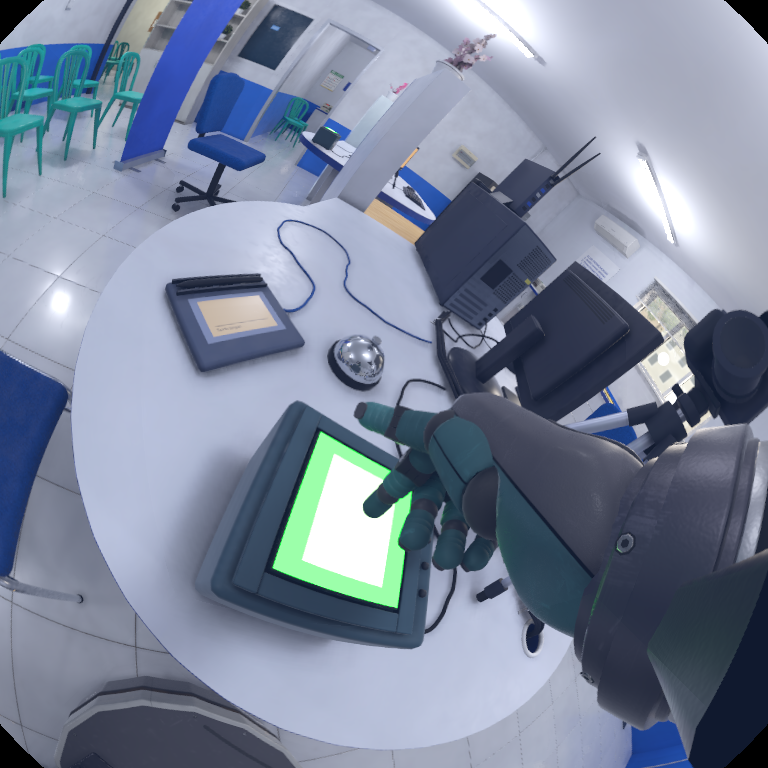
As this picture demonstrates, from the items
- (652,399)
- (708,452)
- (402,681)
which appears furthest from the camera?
(652,399)

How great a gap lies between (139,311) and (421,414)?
339mm

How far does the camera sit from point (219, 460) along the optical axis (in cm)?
25.2

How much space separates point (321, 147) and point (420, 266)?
1282mm

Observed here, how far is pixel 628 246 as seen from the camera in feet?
9.627

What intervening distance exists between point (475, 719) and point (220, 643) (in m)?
0.314

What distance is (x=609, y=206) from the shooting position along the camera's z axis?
10.539 ft

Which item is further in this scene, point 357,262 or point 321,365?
point 357,262

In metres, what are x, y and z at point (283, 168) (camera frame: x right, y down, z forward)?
(-1.270, -2.723, 3.105)

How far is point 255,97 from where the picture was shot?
100.85 inches

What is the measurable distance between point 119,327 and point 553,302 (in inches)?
30.38

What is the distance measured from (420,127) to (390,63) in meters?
3.669

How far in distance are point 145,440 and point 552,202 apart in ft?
19.420

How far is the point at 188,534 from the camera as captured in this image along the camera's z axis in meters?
0.195

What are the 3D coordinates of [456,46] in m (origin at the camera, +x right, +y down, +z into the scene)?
(0.877, -4.084, 2.041)

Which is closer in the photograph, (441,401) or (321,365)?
(321,365)

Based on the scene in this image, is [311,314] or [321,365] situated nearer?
[321,365]

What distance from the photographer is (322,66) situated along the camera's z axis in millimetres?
3775

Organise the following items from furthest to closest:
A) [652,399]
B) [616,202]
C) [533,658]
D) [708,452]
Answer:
[616,202] → [652,399] → [533,658] → [708,452]

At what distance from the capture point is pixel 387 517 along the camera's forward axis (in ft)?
0.594

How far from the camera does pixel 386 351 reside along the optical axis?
535 mm

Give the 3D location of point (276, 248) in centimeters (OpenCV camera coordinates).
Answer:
(-20.0, -25.3, 51.5)

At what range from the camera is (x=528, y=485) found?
0.062 metres
